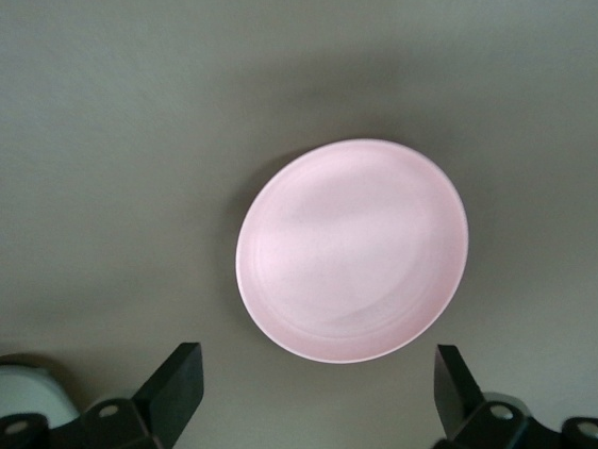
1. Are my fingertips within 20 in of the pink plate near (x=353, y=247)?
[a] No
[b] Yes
b
